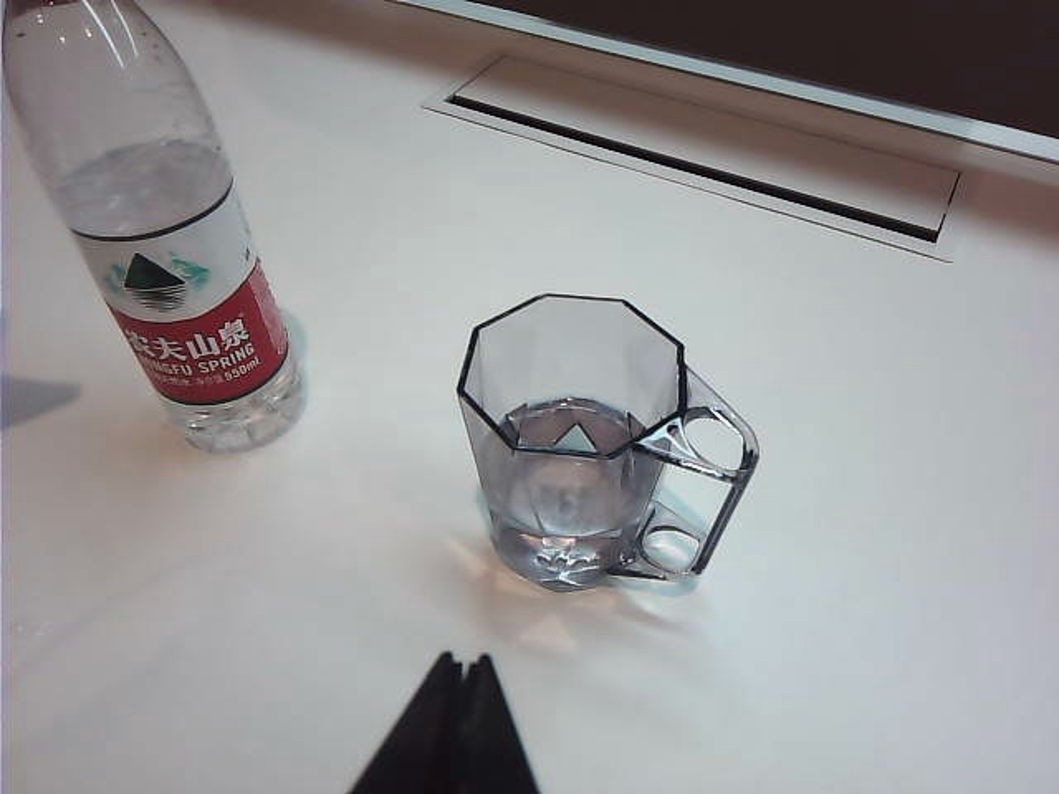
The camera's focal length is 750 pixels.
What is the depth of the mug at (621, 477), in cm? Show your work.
True size ~ 11.9 cm
Endpoints: (579, 296), (644, 577)
Apparent size = sqrt((644 - 579)**2 + (577 - 296)**2) = 288 px
Depth = focal length * true size / apparent size = 750 * 11.9 / 288 = 31.0 cm
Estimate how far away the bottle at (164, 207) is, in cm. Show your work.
True size ~ 5.9 cm
Endpoints: (81, 249), (230, 174)
Apparent size = sqrt((230 - 81)**2 + (249 - 174)**2) = 167 px
Depth = focal length * true size / apparent size = 750 * 5.9 / 167 = 26.5 cm
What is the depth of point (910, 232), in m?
0.481
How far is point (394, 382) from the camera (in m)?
0.392
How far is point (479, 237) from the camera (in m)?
0.478
